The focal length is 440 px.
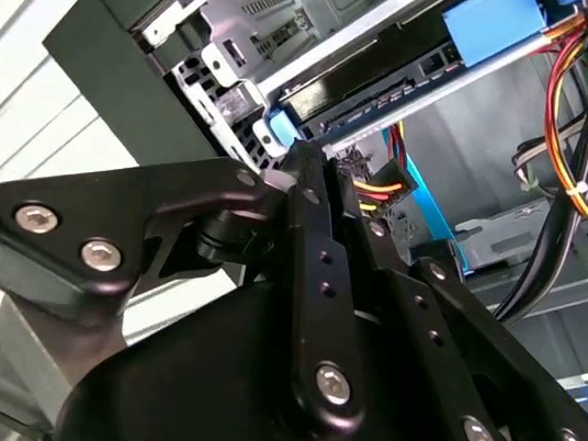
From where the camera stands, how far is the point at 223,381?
0.065 metres

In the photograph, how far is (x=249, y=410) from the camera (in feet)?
0.206

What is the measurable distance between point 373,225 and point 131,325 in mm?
473

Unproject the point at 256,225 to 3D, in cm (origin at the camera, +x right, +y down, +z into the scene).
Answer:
(-1.0, 0.1, 11.0)

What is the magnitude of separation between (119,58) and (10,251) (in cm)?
11.7

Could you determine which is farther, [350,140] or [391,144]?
[391,144]

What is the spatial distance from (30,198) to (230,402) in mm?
47

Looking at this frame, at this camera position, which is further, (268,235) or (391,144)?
(391,144)

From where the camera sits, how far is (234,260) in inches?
4.31

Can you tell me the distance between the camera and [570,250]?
270mm

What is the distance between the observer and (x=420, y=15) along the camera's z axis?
0.486ft

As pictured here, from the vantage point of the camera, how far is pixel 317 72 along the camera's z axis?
0.543 feet

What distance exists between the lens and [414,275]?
113 millimetres

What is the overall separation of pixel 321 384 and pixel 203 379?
0.057 feet

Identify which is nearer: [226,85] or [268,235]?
[268,235]

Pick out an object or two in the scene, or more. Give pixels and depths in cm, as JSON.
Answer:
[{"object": "blue rail", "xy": [492, 14], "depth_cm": 14.0}, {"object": "disk", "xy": [371, 82], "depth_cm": 16.4}]

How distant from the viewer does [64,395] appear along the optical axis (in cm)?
6.4

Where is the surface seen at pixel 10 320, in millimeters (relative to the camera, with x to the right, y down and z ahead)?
(-46, 16, 69)
